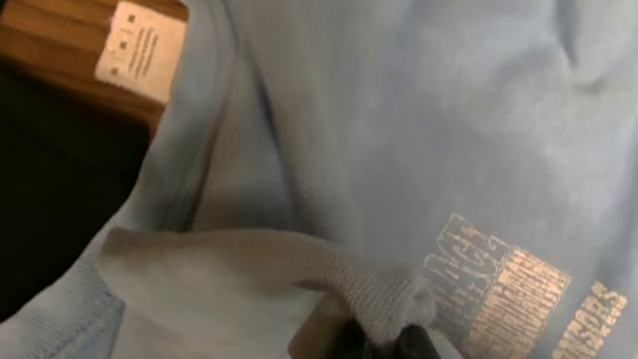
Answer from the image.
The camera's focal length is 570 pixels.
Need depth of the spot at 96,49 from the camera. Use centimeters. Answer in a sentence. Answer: The range from the camera to the spot at 96,49 is 18.5 centimeters.
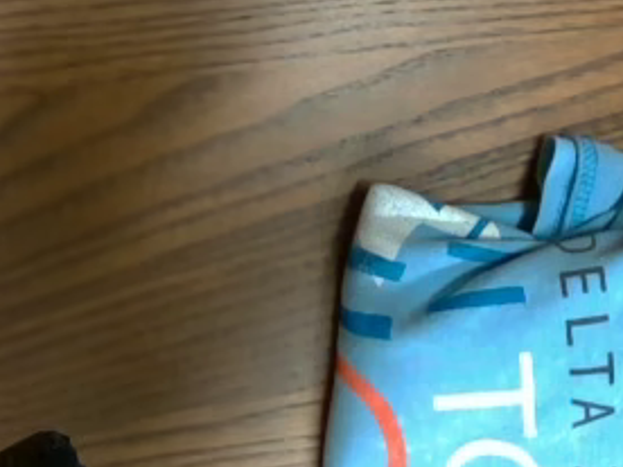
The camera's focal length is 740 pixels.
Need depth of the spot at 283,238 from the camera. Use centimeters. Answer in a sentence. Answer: The range from the camera to the spot at 283,238 is 26.8 centimeters.
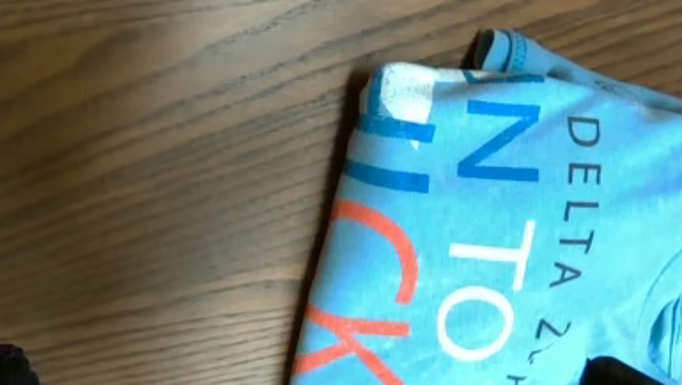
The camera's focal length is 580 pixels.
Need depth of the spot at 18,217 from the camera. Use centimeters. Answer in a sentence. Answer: The range from the camera to the spot at 18,217 is 23.9 centimeters.
